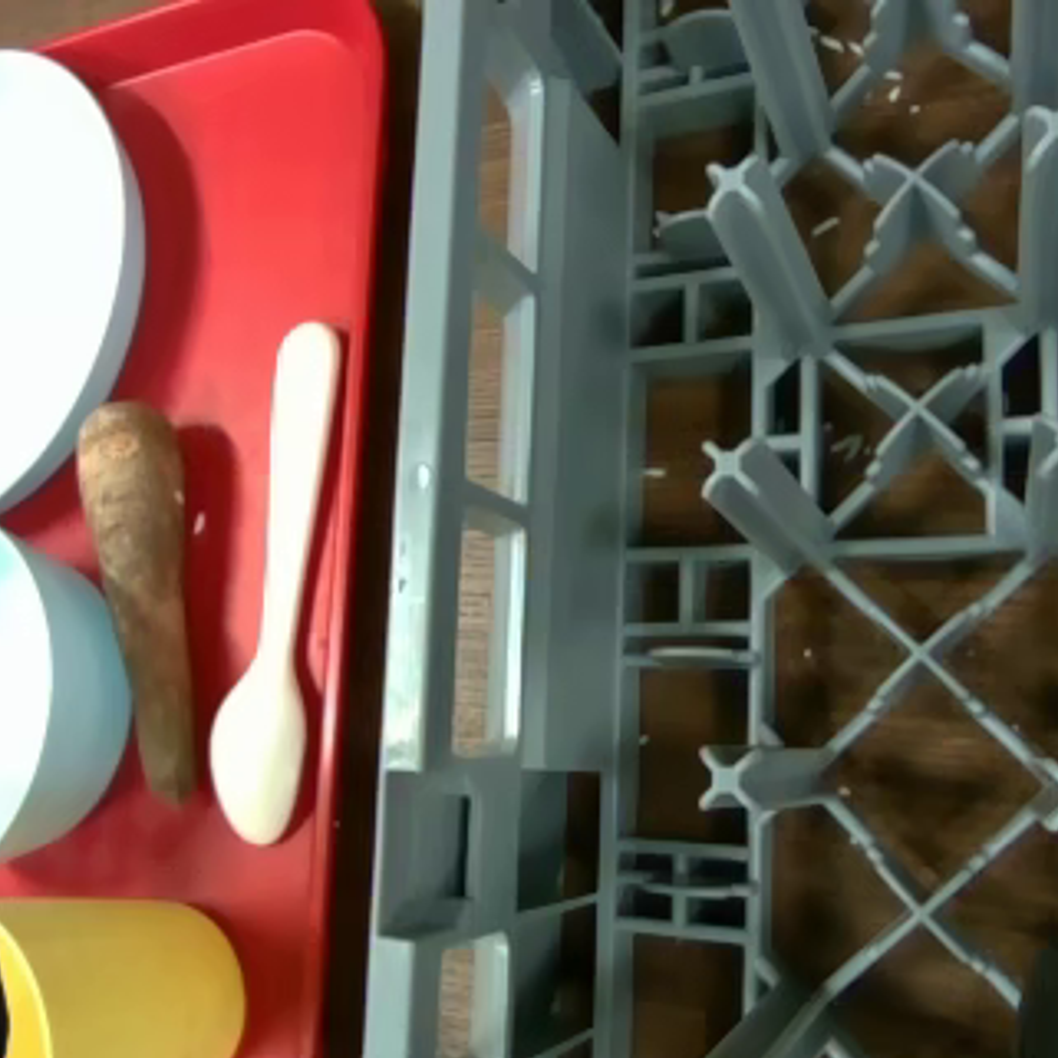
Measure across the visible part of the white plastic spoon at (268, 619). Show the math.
Real span ≈ 15.7 cm
Endpoints: (249, 842), (294, 326)
Span in the image = sqrt((294 - 249)^2 + (842 - 326)^2) = 518 px
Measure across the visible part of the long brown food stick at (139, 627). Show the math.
Real span ≈ 11.8 cm
Endpoints: (126, 402), (149, 784)
Span in the image = sqrt((149 - 126)^2 + (784 - 402)^2) = 383 px
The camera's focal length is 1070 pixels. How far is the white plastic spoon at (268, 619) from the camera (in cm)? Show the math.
Depth = focal length * real span / span in the image = 1070 * 15.7 / 518 = 32.4 cm
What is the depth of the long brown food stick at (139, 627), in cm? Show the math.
Depth = focal length * real span / span in the image = 1070 * 11.8 / 383 = 33.0 cm
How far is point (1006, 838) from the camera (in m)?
0.23
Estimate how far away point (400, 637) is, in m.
0.20
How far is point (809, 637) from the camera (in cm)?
25.8
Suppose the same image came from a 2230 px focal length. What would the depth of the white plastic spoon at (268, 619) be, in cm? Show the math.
Depth = focal length * real span / span in the image = 2230 * 15.7 / 518 = 67.6 cm
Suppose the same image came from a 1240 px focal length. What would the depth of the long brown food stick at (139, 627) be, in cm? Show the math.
Depth = focal length * real span / span in the image = 1240 * 11.8 / 383 = 38.2 cm
